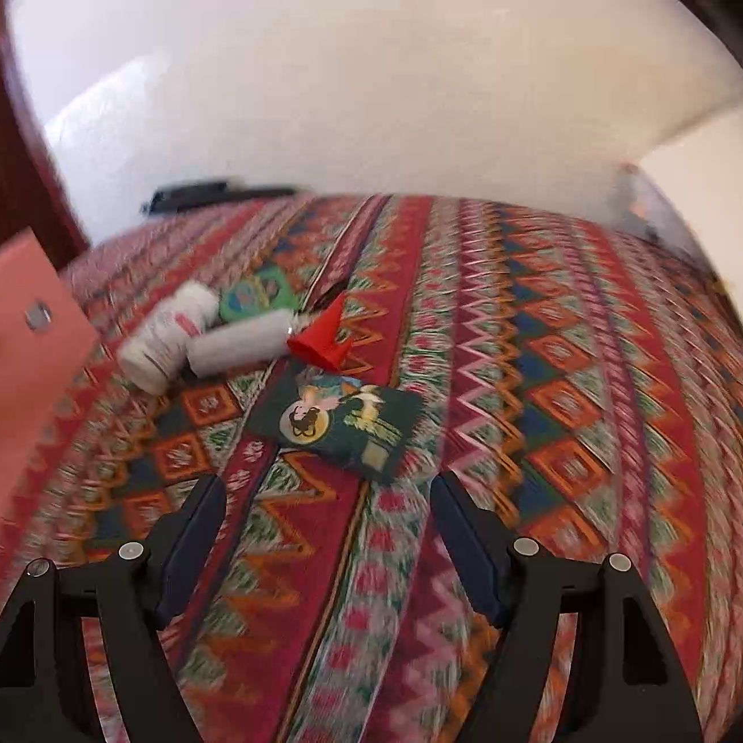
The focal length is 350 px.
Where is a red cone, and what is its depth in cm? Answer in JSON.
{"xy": [315, 344], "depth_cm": 19.4}
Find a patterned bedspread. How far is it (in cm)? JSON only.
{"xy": [598, 400], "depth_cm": 16.2}
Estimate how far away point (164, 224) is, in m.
0.445
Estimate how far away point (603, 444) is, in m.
0.145
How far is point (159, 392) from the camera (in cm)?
22.0
